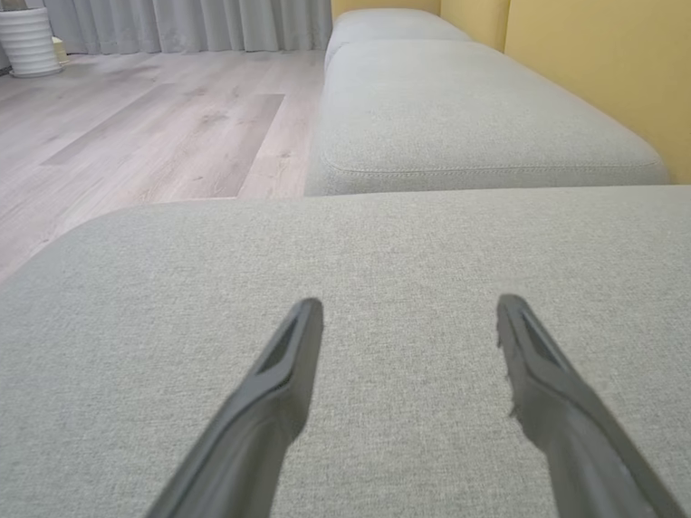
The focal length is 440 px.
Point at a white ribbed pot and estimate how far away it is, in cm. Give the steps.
Position in the image: (22, 27)
Edges: (3, 46), (52, 34)
Size in the image = √((52 − 3)² + (46 − 34)²) = 50 px
Physical size ≈ 28.5 cm
Distance from the camera = focal length × physical size ÷ size in the image = 440 × 28.5 ÷ 50 = 250.8 cm
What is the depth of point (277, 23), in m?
3.37
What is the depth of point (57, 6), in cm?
312.1
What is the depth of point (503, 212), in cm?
41.8
